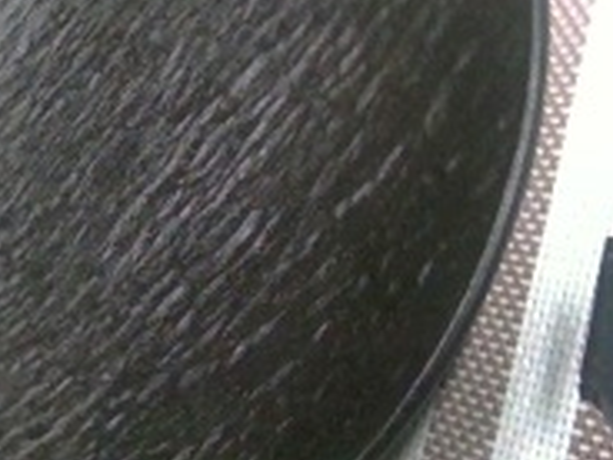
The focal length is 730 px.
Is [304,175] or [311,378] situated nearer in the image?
[311,378]

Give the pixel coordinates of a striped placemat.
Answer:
(571, 375)

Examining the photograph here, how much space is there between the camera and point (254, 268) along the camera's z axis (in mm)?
148

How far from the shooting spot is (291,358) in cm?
13.1

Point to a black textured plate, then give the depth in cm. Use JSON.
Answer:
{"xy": [221, 175], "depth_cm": 16.3}

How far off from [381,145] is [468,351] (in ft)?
0.131

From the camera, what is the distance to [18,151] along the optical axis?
210 millimetres

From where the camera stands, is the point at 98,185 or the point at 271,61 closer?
the point at 271,61

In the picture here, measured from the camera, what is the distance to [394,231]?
4.96 inches

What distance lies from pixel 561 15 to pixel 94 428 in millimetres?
127

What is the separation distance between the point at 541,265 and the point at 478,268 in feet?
0.082

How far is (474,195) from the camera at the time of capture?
11.5cm

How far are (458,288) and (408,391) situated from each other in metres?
0.017

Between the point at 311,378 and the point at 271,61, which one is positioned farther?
the point at 271,61

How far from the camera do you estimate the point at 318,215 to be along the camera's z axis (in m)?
0.142

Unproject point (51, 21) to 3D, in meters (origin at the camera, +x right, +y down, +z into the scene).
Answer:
(-0.080, -0.065, 0.217)

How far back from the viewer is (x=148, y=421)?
0.148 m

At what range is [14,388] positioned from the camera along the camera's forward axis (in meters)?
0.176

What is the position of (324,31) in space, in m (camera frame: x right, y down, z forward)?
(0.003, -0.042, 0.155)
